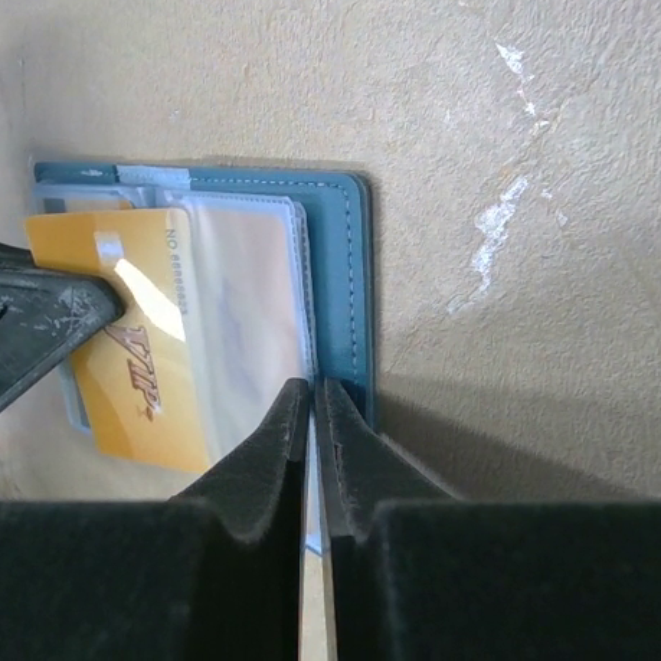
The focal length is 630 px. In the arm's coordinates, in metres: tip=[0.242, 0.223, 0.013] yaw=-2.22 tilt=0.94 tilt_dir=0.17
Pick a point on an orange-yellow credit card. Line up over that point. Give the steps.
Orange-yellow credit card: pixel (127, 246)
Going straight down, the gripper lands at: (332, 382)
Gap right in the picture ≈ -0.064 m
Gap up in the picture ≈ 0.028 m
Picture right, in the arm's axes = (cos(yaw), sin(yaw)) = (cos(-2.22), sin(-2.22)) = (-0.605, -0.797)
Picture up, in the arm's axes = (-sin(yaw), cos(yaw)) = (0.797, -0.605)
Move = gap right * picture right + gap up * picture up = -0.064 * (-0.605, -0.797) + 0.028 * (0.797, -0.605) = (0.061, 0.034) m
New position = tip + move = (0.242, 0.223) + (0.061, 0.034) = (0.303, 0.257) m
Distance to move = sqrt(0.061^2 + 0.034^2) = 0.070 m
Lined up to begin with (within 0.02 m)? 0.070 >= 0.02, so no
